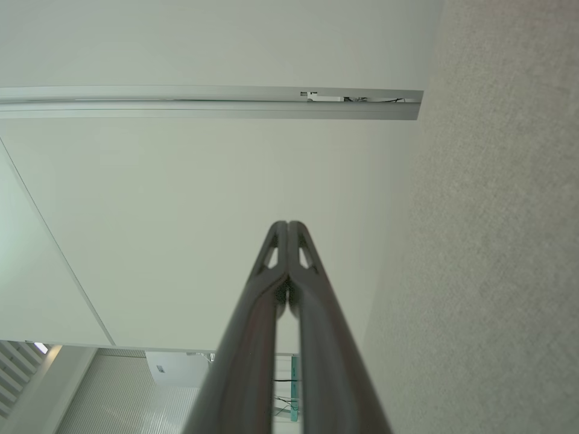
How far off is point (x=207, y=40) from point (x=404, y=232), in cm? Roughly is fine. 53 centimetres
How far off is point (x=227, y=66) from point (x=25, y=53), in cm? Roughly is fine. 44 centimetres
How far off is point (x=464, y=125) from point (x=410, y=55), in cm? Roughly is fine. 44 centimetres
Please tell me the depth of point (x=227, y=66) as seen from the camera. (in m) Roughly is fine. 0.62 metres
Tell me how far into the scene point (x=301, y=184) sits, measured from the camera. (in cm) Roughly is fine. 77 centimetres
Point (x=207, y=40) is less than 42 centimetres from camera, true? no
